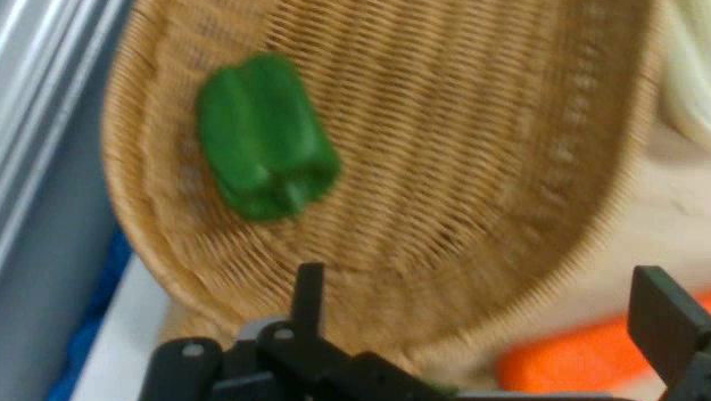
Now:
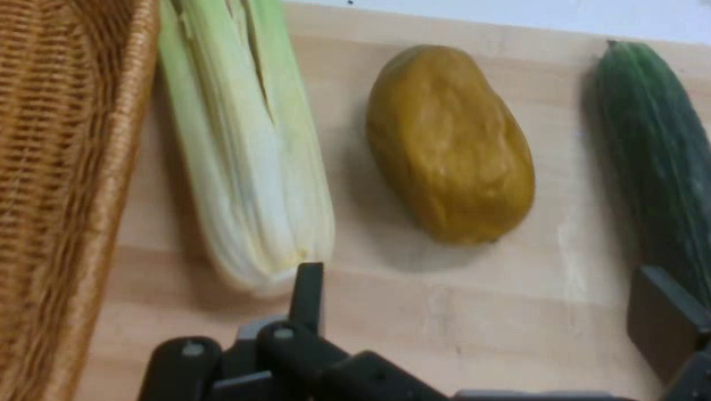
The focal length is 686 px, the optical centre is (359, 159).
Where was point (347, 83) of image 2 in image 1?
out of view
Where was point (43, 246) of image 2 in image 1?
[528, 98]
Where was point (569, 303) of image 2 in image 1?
out of view
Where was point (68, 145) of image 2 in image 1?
[541, 22]
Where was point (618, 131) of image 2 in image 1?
out of view
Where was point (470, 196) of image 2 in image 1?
out of view
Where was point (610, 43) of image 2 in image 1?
out of view
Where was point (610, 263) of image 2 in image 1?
out of view
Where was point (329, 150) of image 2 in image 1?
out of view
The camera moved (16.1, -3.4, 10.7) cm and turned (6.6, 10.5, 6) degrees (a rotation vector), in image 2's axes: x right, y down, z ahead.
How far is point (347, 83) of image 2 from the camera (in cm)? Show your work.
Same point in image 1: out of view, so can't triangulate
Estimated depth ≈ 34.7 cm
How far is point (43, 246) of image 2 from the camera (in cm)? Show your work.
Same point in image 1: (528, 98)
Lens distortion: small
Without the rotation = (528, 98) rotated by (-6.6, -10.5, -6) degrees = (396, 168)
Shift in x = 396 - 43 = 353 px
Pixels from centre = 396 - 359 = 37 px
Depth = (focal length * move right - pixels from centre * move ahead) / shift = (686 * 16.1 - 37 * 10.7) / 353 = (11044.6 - 395.9) / 353 = 10648.7 / 353 = 30.2 cm
